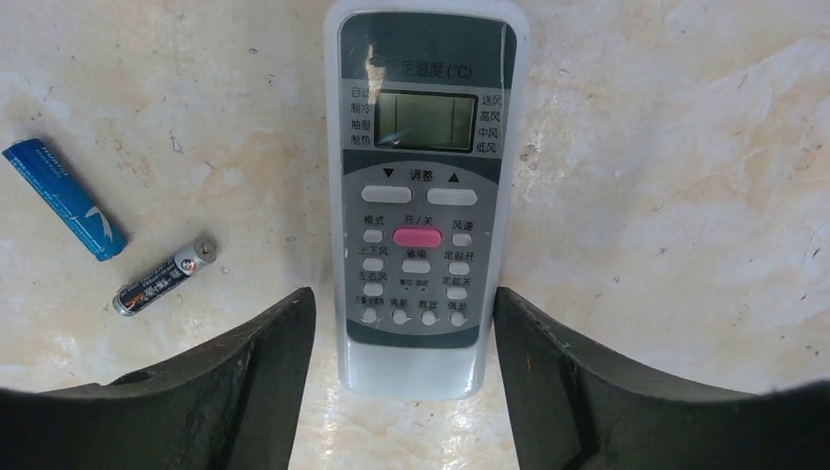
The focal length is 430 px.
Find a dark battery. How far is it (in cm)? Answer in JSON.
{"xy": [194, 257], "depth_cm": 14.4}
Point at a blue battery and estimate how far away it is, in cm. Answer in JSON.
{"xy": [29, 157], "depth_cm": 13.0}
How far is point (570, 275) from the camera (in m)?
0.15
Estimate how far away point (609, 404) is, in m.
0.06
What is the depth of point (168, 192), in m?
0.14
